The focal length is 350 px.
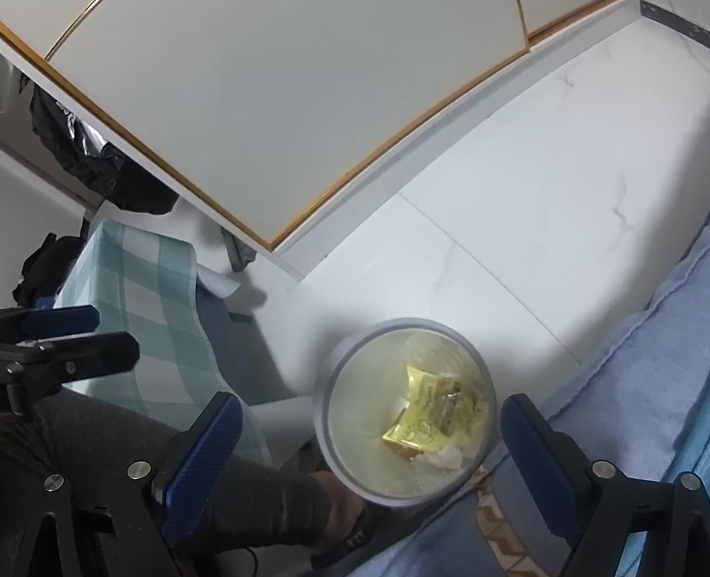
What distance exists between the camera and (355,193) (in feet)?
2.334

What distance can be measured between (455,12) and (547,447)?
2.381 ft

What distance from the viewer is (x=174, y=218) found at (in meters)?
1.241

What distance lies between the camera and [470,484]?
0.570ft

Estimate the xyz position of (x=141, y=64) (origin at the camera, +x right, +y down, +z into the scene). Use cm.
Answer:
(-29.4, -30.6, 32.8)

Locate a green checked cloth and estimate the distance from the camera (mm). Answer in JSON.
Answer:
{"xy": [151, 303], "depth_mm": 475}

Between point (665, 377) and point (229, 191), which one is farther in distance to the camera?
point (229, 191)

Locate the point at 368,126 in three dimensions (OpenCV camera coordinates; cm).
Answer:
(2.3, -31.1, 61.2)

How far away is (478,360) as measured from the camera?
34.1 centimetres

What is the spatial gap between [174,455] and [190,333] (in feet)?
1.606

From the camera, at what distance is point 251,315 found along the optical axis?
837 mm

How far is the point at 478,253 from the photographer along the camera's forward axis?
25.37 inches

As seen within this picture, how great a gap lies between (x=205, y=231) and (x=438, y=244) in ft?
2.567

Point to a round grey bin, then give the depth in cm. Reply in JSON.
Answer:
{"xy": [333, 381], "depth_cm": 40.3}

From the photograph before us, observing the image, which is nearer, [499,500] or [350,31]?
[499,500]

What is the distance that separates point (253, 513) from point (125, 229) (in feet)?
1.579

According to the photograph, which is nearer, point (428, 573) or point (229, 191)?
point (428, 573)

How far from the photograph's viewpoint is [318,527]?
1.156ft

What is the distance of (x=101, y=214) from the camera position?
2.004m
